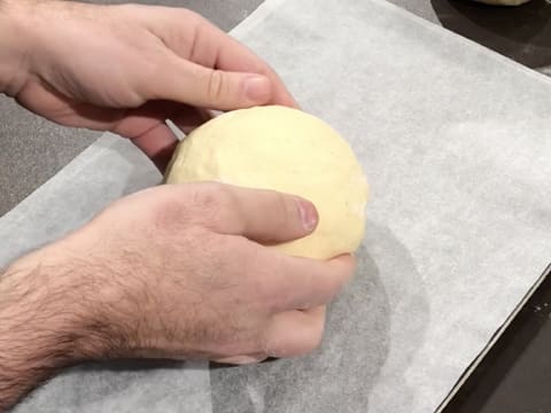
real distance the ball of dough at (282, 170) to the spot at (389, 41) (m)	0.217
dist the spot at (489, 76) to the spot at (2, 126) (m)	0.314
the ball of dough at (282, 170) camera range (m)	0.500
depth order the spot at (489, 76) vs the spot at (139, 333) - farther	spot at (489, 76)
depth of the spot at (389, 41) (m)	0.683
the spot at (2, 126) observed depth (m)	0.678
